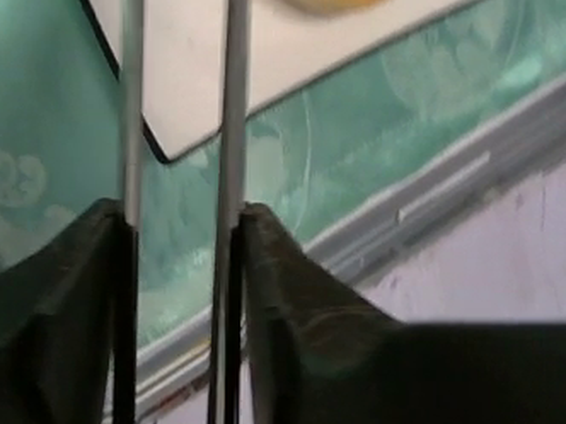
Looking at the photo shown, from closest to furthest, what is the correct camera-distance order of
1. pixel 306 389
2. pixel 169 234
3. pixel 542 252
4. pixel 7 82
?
pixel 306 389
pixel 7 82
pixel 169 234
pixel 542 252

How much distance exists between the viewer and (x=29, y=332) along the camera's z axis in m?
0.076

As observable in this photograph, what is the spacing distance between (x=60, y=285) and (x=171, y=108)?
18.6 centimetres

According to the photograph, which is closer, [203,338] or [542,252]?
[203,338]

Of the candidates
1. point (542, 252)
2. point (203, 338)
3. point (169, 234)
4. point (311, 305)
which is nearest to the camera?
point (311, 305)

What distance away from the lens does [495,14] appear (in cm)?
36.8

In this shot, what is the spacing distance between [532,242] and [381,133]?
0.516 ft

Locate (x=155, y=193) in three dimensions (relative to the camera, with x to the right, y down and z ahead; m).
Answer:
(-0.058, -0.009, 0.301)

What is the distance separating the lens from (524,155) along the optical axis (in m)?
0.421

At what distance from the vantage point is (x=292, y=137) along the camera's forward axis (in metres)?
0.328

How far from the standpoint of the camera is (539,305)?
482mm

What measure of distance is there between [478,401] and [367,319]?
0.167 feet

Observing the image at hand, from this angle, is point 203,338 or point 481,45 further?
point 481,45

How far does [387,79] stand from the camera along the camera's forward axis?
345mm

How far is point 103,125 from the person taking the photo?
0.906ft

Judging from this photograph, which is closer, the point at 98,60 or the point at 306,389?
the point at 306,389

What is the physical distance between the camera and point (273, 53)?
0.293 metres

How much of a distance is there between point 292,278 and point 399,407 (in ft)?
0.216

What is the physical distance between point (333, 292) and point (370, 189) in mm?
274

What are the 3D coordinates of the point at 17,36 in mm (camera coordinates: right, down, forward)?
(-103, -68, 245)

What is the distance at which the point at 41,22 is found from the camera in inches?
9.76

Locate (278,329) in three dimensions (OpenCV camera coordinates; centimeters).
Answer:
(-0.1, 1.4, 8.2)
